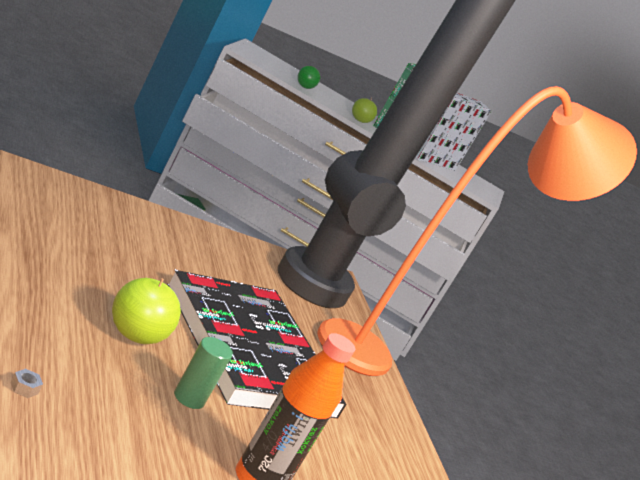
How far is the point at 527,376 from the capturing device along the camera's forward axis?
3.612 meters

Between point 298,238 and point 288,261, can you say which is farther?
point 298,238

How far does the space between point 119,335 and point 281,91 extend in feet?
6.861

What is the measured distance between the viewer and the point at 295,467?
112.5 cm

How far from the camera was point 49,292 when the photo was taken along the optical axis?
126.5 cm

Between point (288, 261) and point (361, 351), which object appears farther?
point (288, 261)

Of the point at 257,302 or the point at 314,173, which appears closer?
the point at 257,302

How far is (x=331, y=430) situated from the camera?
130.6 centimetres

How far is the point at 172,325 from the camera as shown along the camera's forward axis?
1.246 meters

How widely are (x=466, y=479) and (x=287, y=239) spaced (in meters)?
0.886

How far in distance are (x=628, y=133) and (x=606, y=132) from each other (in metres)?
0.060

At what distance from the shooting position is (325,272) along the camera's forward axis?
1.578 m

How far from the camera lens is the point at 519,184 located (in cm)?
569.6

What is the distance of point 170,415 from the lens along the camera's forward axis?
1174 millimetres

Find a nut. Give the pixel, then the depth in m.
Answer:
[26, 383], 1.078 m

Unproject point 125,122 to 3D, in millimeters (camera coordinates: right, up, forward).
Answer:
(-675, 408, 3802)

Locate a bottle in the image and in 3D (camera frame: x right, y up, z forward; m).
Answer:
[297, 415], at (-0.022, -0.175, 1.091)

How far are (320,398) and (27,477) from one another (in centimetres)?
28.7

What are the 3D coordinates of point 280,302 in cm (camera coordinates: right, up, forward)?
(-5.3, -8.4, 147.4)
